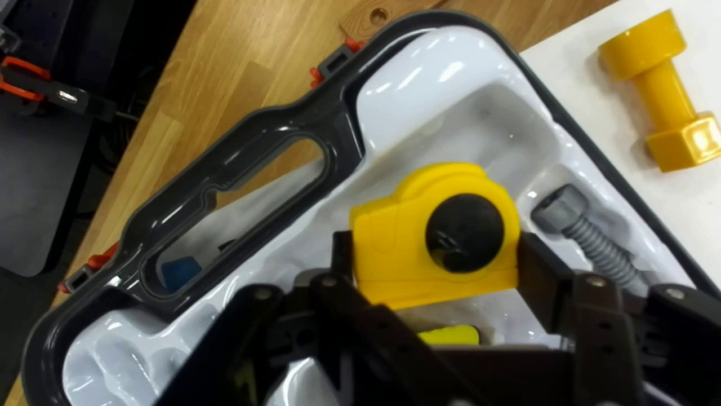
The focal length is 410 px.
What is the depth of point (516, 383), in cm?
8.6
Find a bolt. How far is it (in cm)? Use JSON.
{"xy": [559, 212], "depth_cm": 15.8}
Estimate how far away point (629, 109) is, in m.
0.200
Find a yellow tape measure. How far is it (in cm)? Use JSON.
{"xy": [436, 233], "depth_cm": 15.3}
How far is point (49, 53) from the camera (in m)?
0.335
